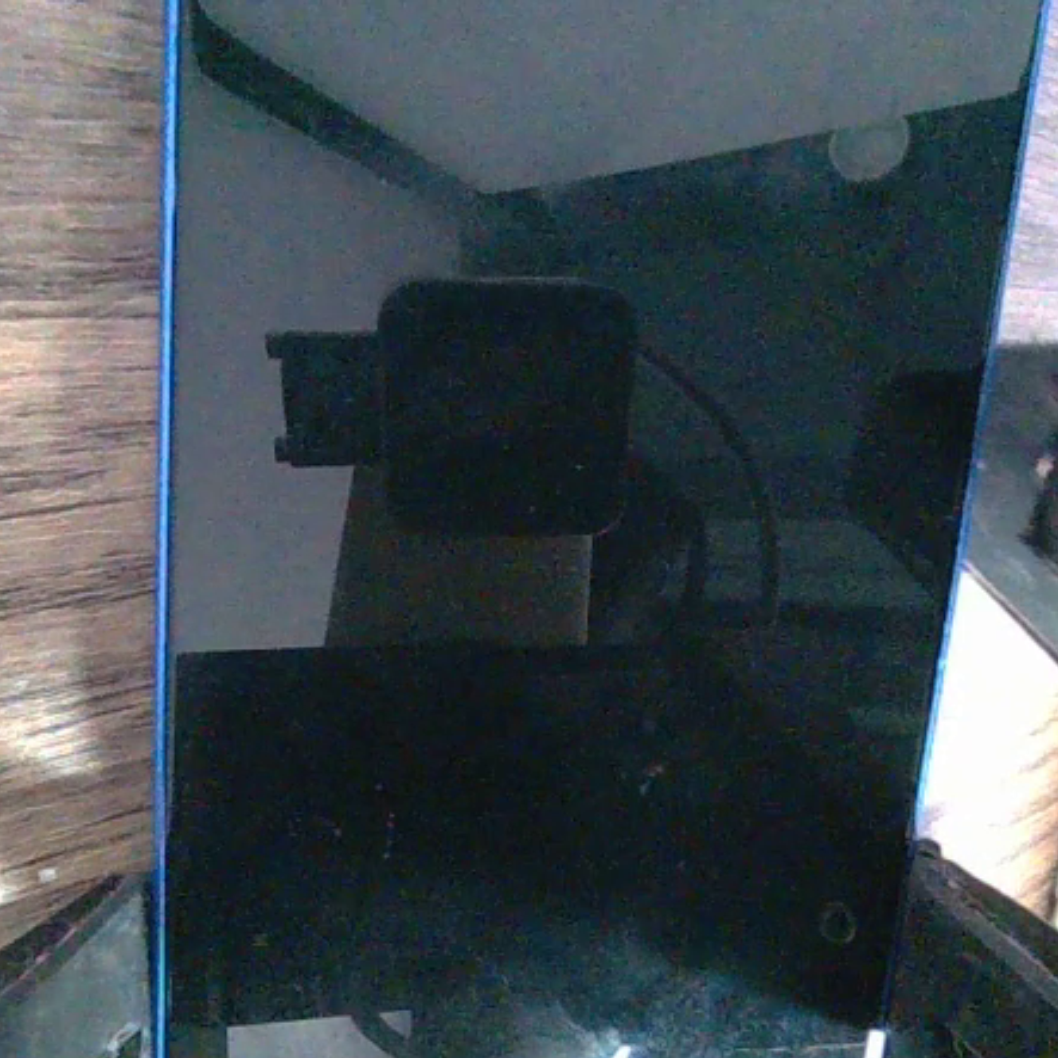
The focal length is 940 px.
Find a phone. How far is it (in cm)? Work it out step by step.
Location: (579, 311)
Edges: (161, 566), (952, 577)
Span in pixels = √((952 - 161)² + (577 - 566)²) = 791 px
Actual span ≈ 7.2 cm
Distance from the camera = focal length · actual span / span in pixels = 940 · 7.2 / 791 = 8.6 cm
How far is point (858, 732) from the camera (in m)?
0.088
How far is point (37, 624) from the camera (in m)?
0.085
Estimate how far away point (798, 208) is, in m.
0.081
